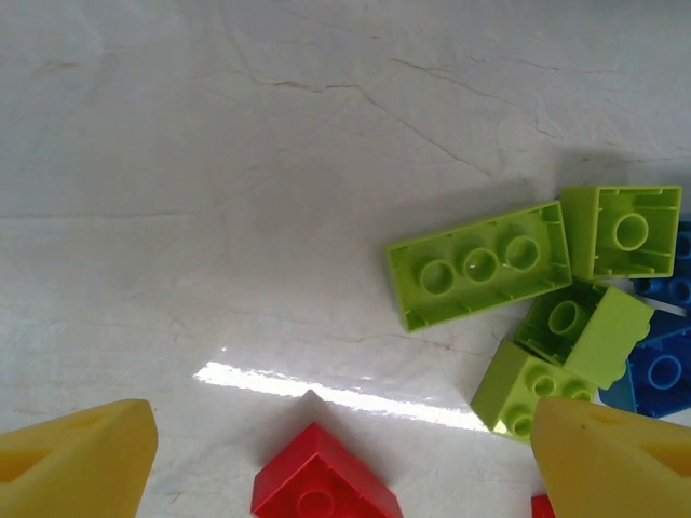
Input: Camera distance of the long lime green brick located at [481, 262], in mm?
Output: 152 millimetres
Input: Find the real distance, not the image one, between the red brick located at [324, 480] and the long lime green brick located at [481, 262]. I need it in mm.
Output: 96 millimetres
Input: How far off is the red brick located at [324, 480] from whoever took this picture, in mm?
Output: 150 millimetres
Input: Let me know the depth of the point at [570, 358]. I need it in mm.
Output: 139 millimetres
Input: Taking the point at [568, 458] as the closer one, how much farther is the point at [109, 377], in mm?
Output: 73 millimetres
Input: Work out how far the point at [396, 226] is from the point at [435, 65]. I need it in mm.
Output: 58 millimetres
Input: So how far away from us is the point at [435, 65] in this picture, in mm?
Output: 148 millimetres
Input: does the point at [396, 226] exceed 300 millimetres in distance from the camera
Return a boolean.
Output: false
